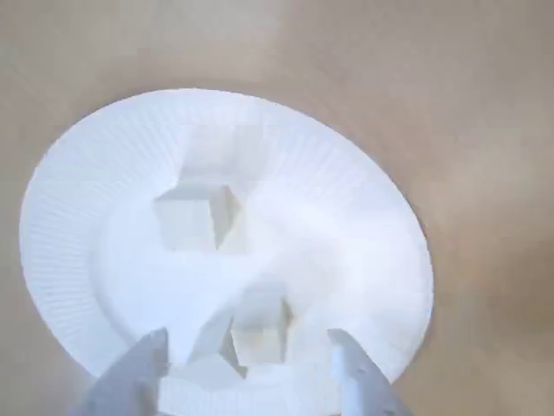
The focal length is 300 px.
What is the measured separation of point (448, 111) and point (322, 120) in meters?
0.044

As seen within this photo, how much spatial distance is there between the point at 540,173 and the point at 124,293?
0.194m

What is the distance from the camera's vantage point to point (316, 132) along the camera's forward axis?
11.5 cm

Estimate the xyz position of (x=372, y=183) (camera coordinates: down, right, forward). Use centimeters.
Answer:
(-0.9, 3.7, 12.1)

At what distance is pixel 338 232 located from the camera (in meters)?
0.134

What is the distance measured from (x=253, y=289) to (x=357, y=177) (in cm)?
7.3

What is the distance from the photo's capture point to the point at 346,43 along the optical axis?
0.109 meters

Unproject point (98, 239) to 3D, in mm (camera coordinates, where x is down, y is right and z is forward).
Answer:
(16, -88, 143)

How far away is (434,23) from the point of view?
10.5 centimetres

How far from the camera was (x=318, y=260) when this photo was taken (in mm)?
141

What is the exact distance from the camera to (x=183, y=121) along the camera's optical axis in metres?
0.117

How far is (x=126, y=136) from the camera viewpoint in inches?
4.70

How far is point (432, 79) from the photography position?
11.2 cm

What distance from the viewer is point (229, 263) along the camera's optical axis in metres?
0.145

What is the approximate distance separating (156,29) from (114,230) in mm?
89

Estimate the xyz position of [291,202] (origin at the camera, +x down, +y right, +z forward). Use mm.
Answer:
(-2, 6, 131)

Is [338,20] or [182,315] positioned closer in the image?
[338,20]

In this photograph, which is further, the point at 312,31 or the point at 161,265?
the point at 161,265

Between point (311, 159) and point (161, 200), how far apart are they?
6.0 cm
